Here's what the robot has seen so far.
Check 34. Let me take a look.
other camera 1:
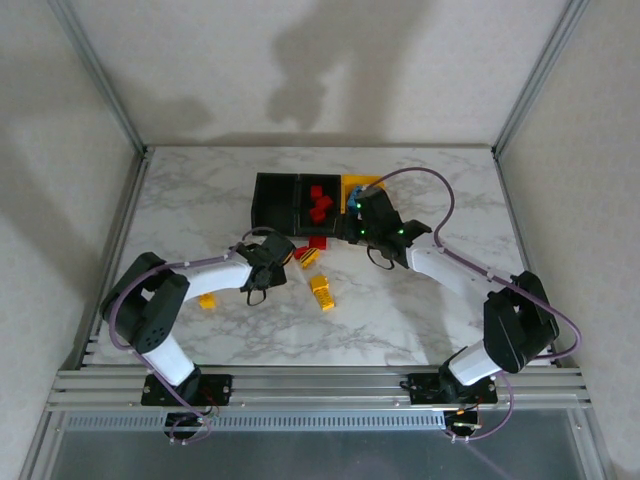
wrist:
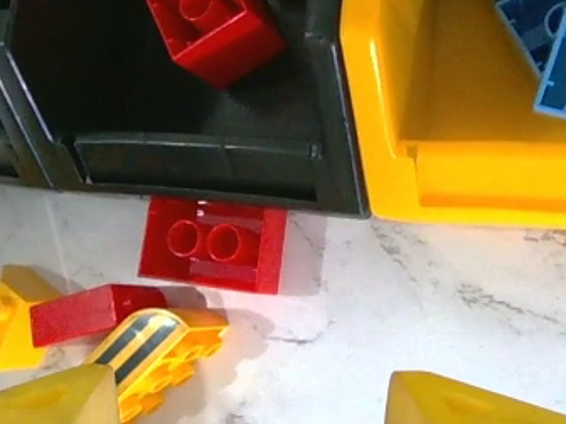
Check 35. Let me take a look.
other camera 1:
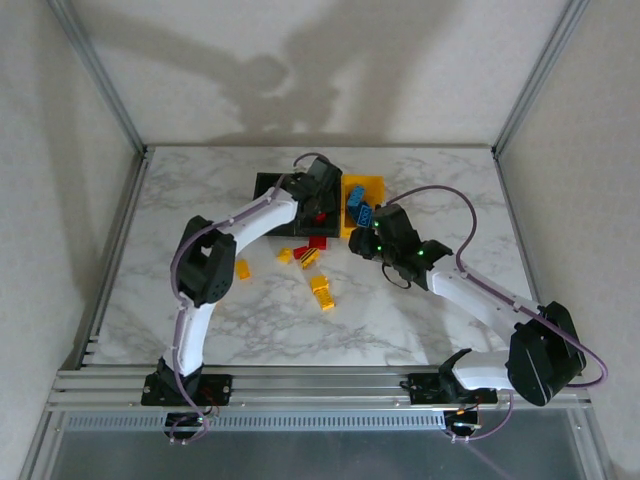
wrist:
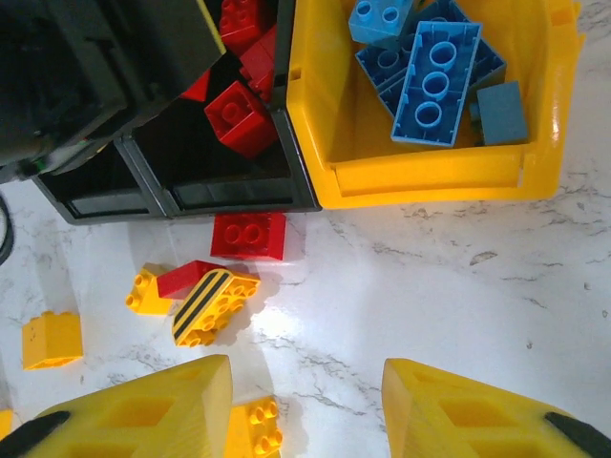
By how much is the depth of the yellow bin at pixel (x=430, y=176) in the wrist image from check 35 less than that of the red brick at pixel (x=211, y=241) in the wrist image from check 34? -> 4.3 centimeters
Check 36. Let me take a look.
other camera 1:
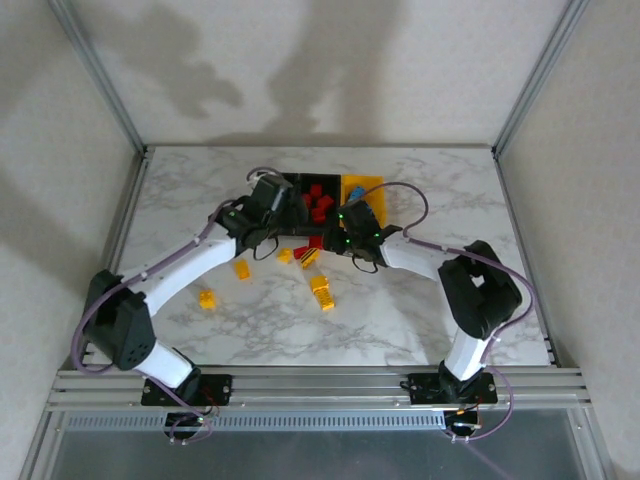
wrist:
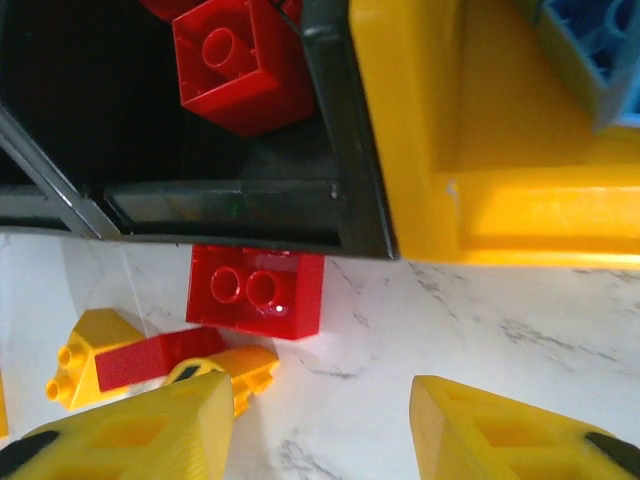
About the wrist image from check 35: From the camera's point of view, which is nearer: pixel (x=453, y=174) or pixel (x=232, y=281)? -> Pixel (x=453, y=174)
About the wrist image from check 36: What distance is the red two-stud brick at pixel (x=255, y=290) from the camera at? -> 14.1 centimeters
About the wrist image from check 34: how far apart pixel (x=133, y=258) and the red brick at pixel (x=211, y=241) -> 5.2 centimeters
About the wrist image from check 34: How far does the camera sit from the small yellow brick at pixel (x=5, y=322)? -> 25.4 centimeters
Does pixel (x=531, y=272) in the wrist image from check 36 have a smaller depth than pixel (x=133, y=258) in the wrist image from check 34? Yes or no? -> Yes
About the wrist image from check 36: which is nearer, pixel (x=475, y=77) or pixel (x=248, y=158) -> Pixel (x=475, y=77)
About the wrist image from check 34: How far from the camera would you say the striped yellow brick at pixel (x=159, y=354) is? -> 22.5 centimeters
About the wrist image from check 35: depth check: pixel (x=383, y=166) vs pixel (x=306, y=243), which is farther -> Pixel (x=306, y=243)
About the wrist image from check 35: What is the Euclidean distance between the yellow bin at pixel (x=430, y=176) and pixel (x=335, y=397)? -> 14.1 centimeters
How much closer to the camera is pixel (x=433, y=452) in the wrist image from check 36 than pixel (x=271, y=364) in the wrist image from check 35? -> 17.4 centimeters
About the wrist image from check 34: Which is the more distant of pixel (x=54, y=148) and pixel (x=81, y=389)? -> Pixel (x=54, y=148)
